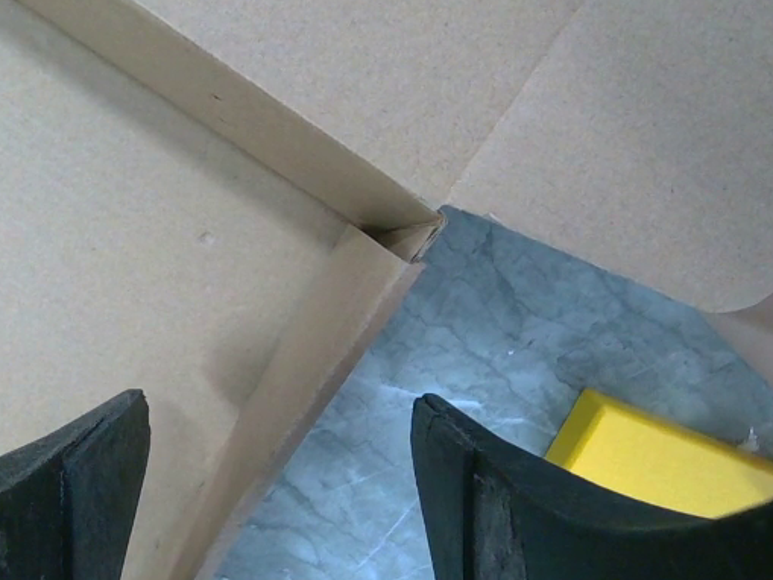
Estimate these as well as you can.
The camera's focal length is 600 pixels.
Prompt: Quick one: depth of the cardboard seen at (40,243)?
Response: 16.8 cm

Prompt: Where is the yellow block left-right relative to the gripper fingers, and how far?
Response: 10.1 cm to the right

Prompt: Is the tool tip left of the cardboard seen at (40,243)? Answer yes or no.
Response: no

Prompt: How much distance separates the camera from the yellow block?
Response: 17.2 cm

